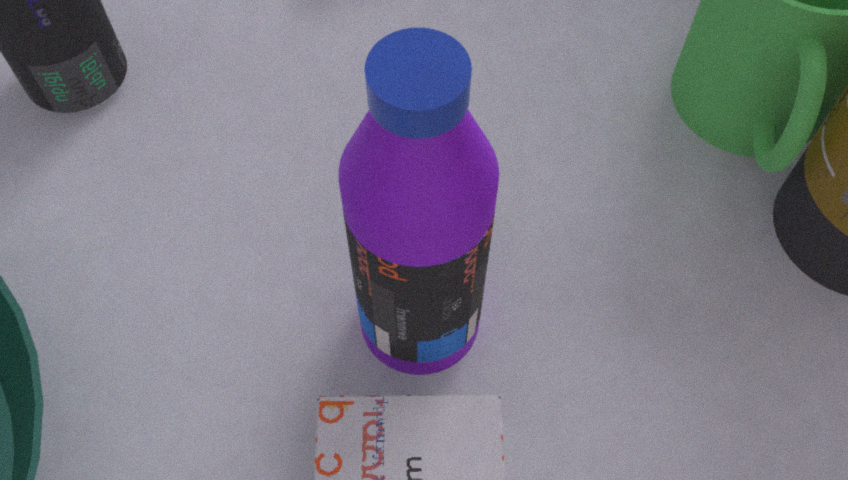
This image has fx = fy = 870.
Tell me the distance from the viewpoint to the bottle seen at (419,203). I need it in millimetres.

267 millimetres

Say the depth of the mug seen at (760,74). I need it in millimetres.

388 millimetres

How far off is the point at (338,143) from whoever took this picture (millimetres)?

440 millimetres

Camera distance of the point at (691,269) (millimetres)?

405 millimetres

